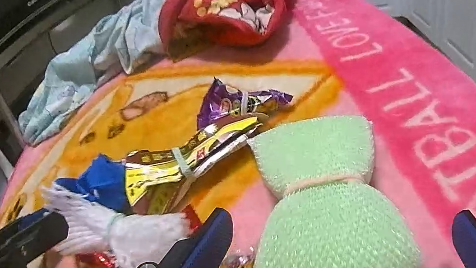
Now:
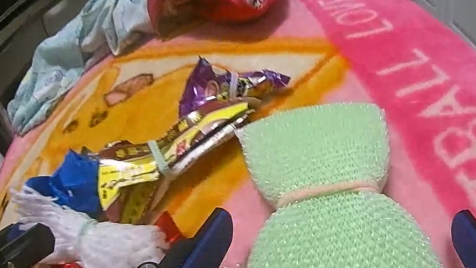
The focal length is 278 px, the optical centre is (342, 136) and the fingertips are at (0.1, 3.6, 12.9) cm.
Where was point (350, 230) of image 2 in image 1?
[340, 209]
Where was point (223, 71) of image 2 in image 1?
[234, 90]
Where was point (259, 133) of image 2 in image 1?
[268, 140]
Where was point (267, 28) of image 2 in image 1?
[270, 52]
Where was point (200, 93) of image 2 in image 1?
[215, 109]
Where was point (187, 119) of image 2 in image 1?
[205, 131]
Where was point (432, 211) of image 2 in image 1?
[410, 200]
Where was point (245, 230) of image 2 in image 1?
[256, 218]
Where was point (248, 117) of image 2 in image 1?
[258, 129]
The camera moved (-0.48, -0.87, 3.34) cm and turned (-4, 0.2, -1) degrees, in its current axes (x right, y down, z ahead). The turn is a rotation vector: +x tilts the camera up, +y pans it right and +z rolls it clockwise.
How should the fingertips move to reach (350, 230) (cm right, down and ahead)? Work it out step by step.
Same point in image 1: (340, 209)
Lens distortion: small
With the camera's turn undone = (340, 209) rotated by (4, -0.2, 1) degrees = (338, 189)
Shift in y = 189 - 230 = -41 px
Pixels from centre = 189 - 136 = 53 px
Depth = (focal length * move down - pixels from centre * move ahead) / shift = (278 * (-0.87) - 53 * 3.34) / (-41) = (-241.86 - 177.02) / (-41) = -418.88 / (-41) = 10.2 cm
Right of the camera ≈ 0.3 cm
Down from the camera ≈ 3.6 cm
From the fingertips = (right, down, depth) - fingertips = (0.3, 3.6, 10.2) - (0.1, 3.6, 12.9) = (0.2, 0.0, -2.7) cm
Would the fingertips close on that exact spot? maybe
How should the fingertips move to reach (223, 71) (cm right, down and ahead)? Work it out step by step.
Same point in image 1: (234, 90)
Lens distortion: too large to triangulate
Depth by eye ≈ 18.4 cm
Right of the camera ≈ -8.6 cm
Down from the camera ≈ -4.7 cm
From the fingertips = (right, down, depth) - fingertips = (-8.6, -4.7, 18.4) - (0.1, 3.6, 12.9) = (-8.7, -8.3, 5.5) cm
Would the fingertips close on that exact spot? no
